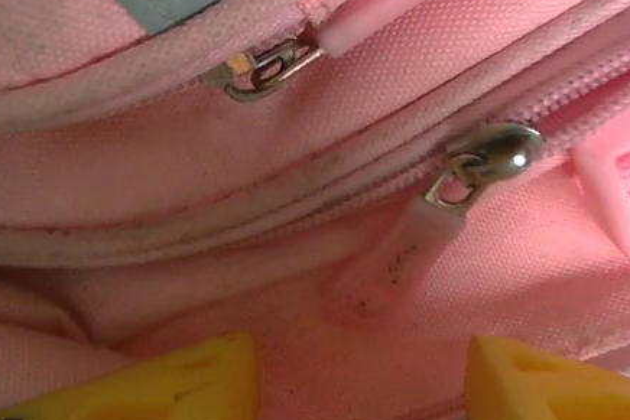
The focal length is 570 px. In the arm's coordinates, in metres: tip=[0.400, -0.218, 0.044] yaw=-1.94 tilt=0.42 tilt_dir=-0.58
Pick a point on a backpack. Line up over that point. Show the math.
Backpack: at (363, 87)
Where the gripper would land: (351, 321)
Offset right in the picture ≈ 0.000 m
Offset up in the picture ≈ 0.045 m
Picture right, in the arm's axes = (cos(yaw), sin(yaw)) = (cos(-1.94), sin(-1.94)) = (-0.361, -0.933)
Picture up, in the arm's axes = (-sin(yaw), cos(yaw)) = (0.933, -0.361)
Move = offset right × picture right + offset up × picture up = 0.000 × (-0.361, -0.933) + 0.045 × (0.933, -0.361) = (0.042, -0.016) m
Target = tip + move = (0.400, -0.218) + (0.042, -0.016) = (0.442, -0.234) m
Length of the move = √(0.042² + (-0.016)²) = 0.045 m
Already lined up (within 0.02 m)? 0.045 ≥ 0.02, so no
